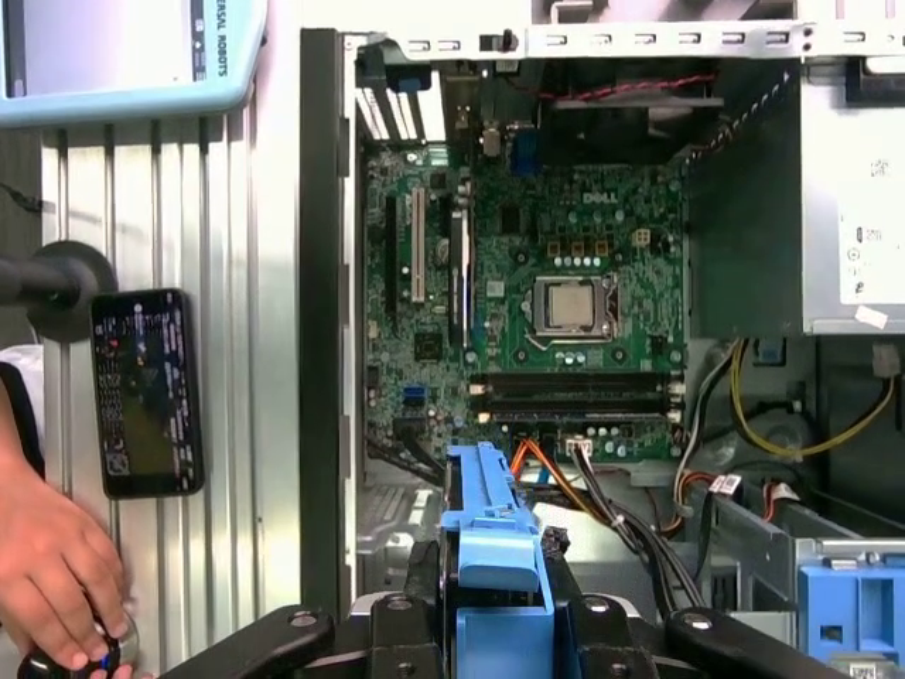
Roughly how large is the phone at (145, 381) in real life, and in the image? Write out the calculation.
Physical size ~ 16.4 cm
Endpoints: (138, 292), (155, 496)
Size in the image = sqrt((155 - 138)**2 + (496 - 292)**2) = 205 px
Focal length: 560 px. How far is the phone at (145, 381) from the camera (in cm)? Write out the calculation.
Depth = focal length * physical size / size in the image = 560 * 16.4 / 205 = 44.8 cm
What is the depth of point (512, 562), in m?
0.123
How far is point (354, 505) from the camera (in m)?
0.283
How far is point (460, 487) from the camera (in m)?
0.200
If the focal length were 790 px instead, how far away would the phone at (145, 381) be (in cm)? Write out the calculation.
Depth = focal length * physical size / size in the image = 790 * 16.4 / 205 = 63.2 cm
